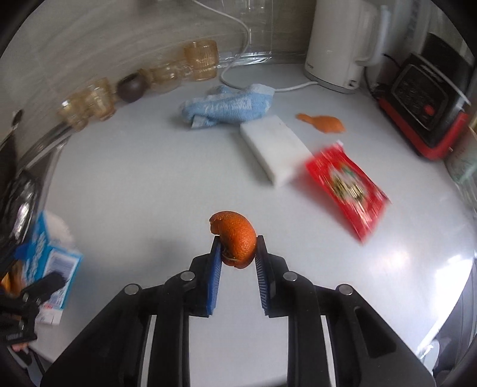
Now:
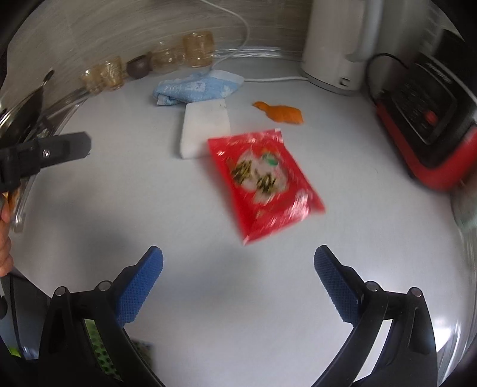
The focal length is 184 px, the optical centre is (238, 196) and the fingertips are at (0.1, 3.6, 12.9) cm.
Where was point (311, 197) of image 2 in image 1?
[382, 194]
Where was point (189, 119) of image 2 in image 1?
[259, 142]
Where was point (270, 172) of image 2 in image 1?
[354, 182]
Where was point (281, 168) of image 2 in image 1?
[356, 176]
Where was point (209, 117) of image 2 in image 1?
[278, 138]
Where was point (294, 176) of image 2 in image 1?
[367, 180]
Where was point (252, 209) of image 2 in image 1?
[358, 217]
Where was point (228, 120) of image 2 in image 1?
[299, 139]
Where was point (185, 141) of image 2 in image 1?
[275, 168]
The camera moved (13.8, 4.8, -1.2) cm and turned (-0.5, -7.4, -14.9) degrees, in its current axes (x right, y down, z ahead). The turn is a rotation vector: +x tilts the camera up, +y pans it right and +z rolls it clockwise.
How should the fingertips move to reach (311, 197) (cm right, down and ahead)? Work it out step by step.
Match in image 1: (382, 194)
Lens distortion: too large to triangulate
Depth by eye ≈ 17.7 cm
Right of the camera ≈ 7.5 cm
Down from the camera ≈ 0.2 cm
Offset = (right, down, depth) - fingertips = (7.5, 0.2, 17.7) - (0.1, 3.6, 12.9) = (7.4, -3.4, 4.8) cm
If I closed now, would that point be between the fingertips? no
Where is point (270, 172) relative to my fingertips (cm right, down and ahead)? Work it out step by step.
Match in image 1: (354, 182)
Lens distortion: too large to triangulate
Depth by eye ≈ 18.9 cm
Right of the camera = (x - centre x) × depth / focal length = (270 - 238) × 18.9 / 184 = 3.3 cm
Down from the camera = (y - centre y) × depth / focal length = (172 - 196) × 18.9 / 184 = -2.5 cm
Offset = (right, down, depth) - fingertips = (3.3, -2.5, 18.9) - (0.1, 3.6, 12.9) = (3.2, -6.1, 6.0) cm
If I closed now, would that point be between the fingertips? no
